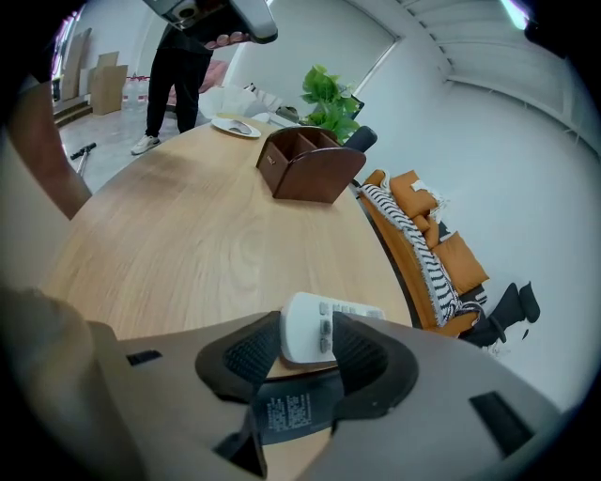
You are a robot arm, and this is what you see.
Query: Estimate how far from the lens pixel (323, 163) is.
(A) 31 cm (B) 20 cm
Result: (B) 20 cm
Query: Work out whether pixel (413, 175) or pixel (236, 242) is the more distant one.
(A) pixel (236, 242) (B) pixel (413, 175)
Result: (B) pixel (413, 175)
Query: Camera-to-pixel (367, 171) range?
(A) 231 cm (B) 881 cm (C) 451 cm
Result: (A) 231 cm
Query: Give me the depth of pixel (404, 191).
(A) 128 cm (B) 225 cm (C) 397 cm (D) 73 cm
Result: (A) 128 cm
